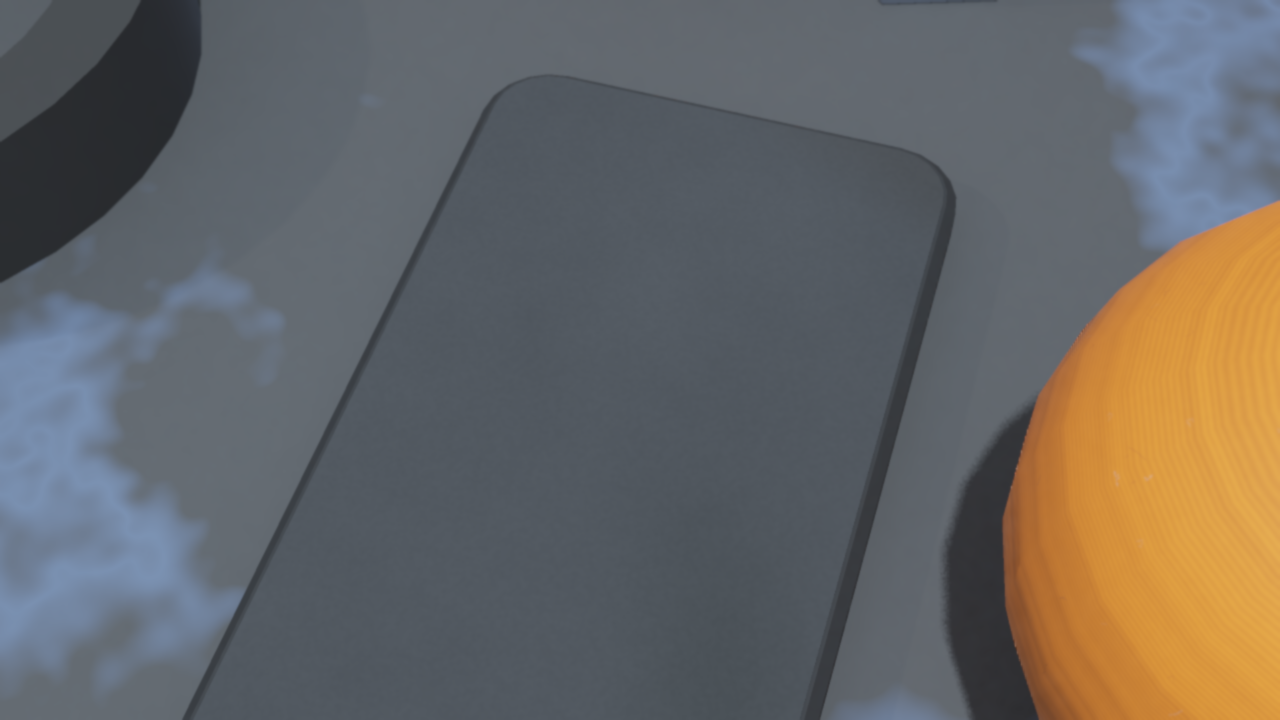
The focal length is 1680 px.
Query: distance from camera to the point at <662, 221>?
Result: Approx. 9.3 inches.
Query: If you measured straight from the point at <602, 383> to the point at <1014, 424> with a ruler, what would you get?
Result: Approx. 2.2 inches.
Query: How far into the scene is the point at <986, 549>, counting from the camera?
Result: Approx. 8.5 inches.
